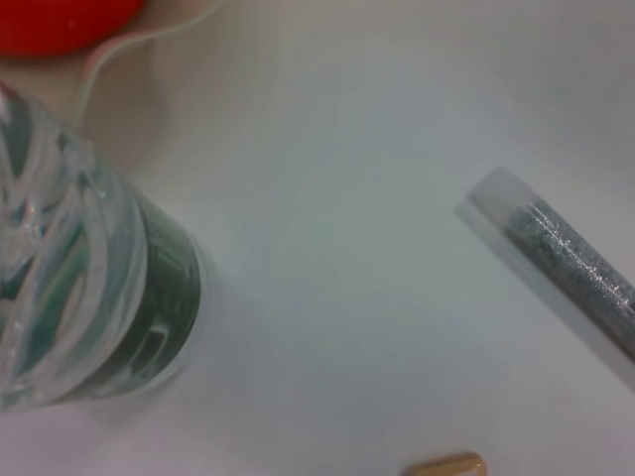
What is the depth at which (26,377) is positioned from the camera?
3.95 inches

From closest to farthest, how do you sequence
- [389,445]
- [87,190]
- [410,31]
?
[87,190] < [389,445] < [410,31]

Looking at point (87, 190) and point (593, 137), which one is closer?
point (87, 190)

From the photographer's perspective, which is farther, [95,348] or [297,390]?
[297,390]

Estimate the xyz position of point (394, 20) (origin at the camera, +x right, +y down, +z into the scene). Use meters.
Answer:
(0.031, -0.081, 0.224)

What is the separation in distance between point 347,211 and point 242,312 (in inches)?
1.98

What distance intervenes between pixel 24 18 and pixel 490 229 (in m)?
0.168

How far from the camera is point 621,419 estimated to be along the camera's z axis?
0.633 ft

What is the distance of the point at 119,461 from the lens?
197 millimetres

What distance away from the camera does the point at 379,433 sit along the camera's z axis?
19.5 centimetres

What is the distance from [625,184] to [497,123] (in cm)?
4.8

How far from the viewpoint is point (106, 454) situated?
19.7 centimetres

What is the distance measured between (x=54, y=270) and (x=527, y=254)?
6.21 inches

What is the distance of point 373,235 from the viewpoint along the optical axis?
0.208 m

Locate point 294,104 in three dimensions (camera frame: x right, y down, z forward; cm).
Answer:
(-0.6, -4.9, 21.9)

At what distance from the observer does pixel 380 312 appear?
7.98 inches

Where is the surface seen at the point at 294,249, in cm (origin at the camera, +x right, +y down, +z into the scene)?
(-0.6, 0.3, 20.8)

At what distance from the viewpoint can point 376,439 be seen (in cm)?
19.5

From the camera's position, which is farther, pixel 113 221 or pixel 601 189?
pixel 601 189

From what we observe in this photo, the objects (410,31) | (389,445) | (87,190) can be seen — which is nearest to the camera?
(87,190)

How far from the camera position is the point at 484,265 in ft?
0.671

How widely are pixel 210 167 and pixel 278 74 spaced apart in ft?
0.138

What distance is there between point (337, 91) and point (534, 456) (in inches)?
5.46
